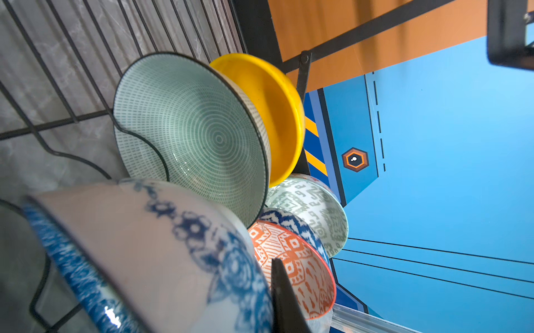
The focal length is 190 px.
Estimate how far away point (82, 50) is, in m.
0.131
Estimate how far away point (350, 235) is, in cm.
43.0
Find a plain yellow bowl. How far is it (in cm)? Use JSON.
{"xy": [266, 85], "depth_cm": 15.2}
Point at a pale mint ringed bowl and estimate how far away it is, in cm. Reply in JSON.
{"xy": [180, 104], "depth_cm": 13.9}
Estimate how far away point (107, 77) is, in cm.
14.1
